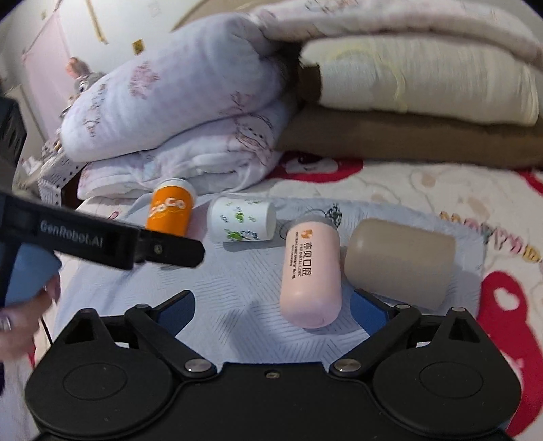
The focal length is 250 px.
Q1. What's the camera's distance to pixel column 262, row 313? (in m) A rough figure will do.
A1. 0.27 meters

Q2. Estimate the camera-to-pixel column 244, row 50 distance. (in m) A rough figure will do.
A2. 0.34 meters

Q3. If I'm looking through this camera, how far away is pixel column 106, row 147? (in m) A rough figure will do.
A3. 0.49 meters

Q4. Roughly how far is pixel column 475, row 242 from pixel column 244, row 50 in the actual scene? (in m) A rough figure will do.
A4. 0.46 meters

